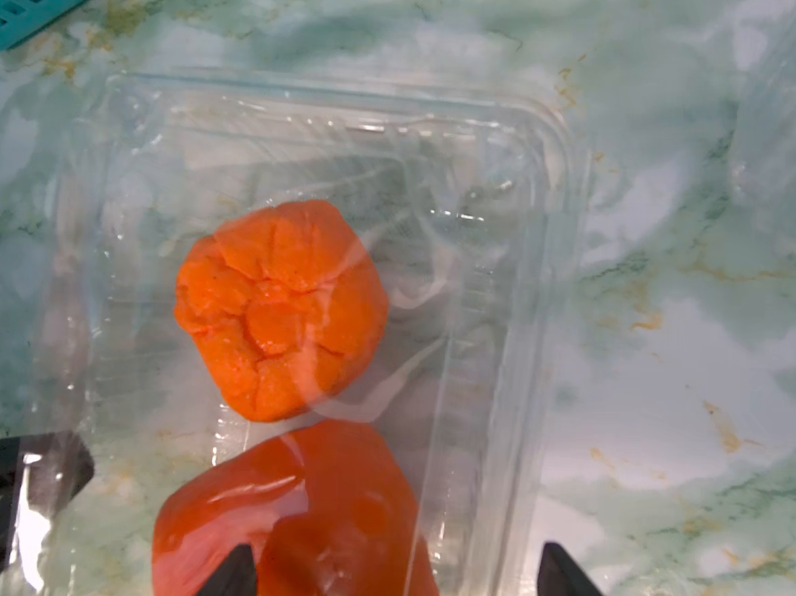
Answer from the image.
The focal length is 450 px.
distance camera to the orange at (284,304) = 5 inches
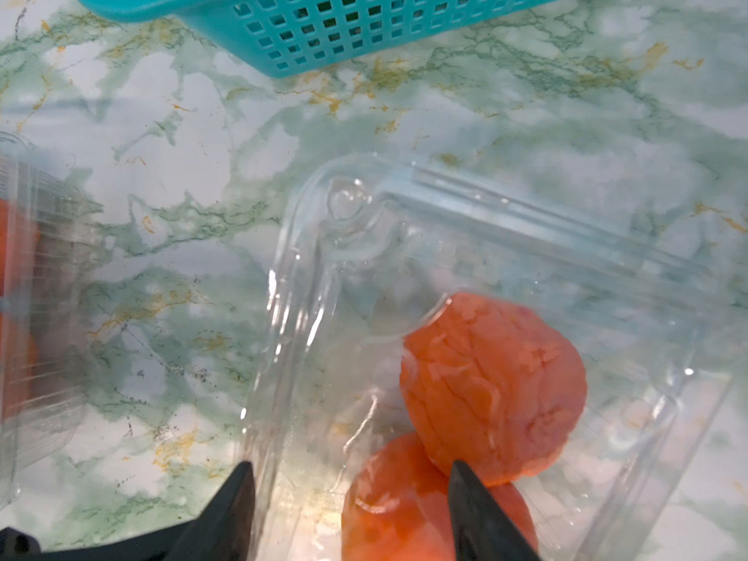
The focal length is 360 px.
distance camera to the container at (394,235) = 8 inches
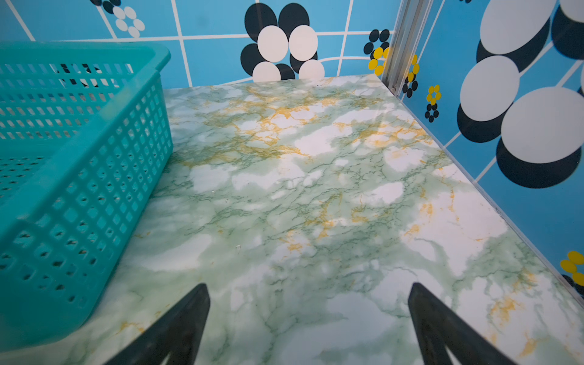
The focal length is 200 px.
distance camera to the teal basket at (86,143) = 5 inches
